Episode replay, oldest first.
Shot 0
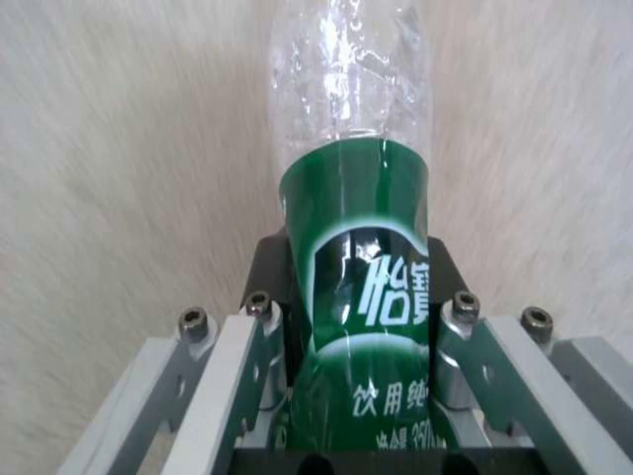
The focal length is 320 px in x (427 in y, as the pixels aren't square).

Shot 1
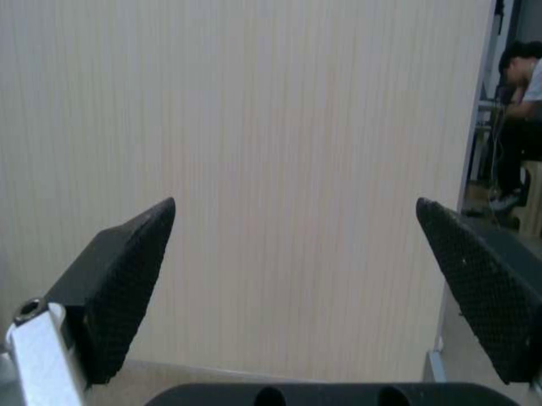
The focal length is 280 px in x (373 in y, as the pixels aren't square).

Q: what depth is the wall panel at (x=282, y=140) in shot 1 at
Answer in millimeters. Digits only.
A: 604
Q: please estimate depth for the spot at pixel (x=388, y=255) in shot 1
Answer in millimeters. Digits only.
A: 642
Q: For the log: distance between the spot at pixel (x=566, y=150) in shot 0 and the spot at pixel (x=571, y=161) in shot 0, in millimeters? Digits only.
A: 9
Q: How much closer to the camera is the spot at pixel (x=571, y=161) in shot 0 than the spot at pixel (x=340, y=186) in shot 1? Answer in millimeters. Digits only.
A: 333
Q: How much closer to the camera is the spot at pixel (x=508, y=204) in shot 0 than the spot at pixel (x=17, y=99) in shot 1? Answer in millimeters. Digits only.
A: 365
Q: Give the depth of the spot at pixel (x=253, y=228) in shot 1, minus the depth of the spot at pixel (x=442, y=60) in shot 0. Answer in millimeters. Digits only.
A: 388
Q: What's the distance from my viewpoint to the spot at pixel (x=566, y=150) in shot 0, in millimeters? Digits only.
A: 283
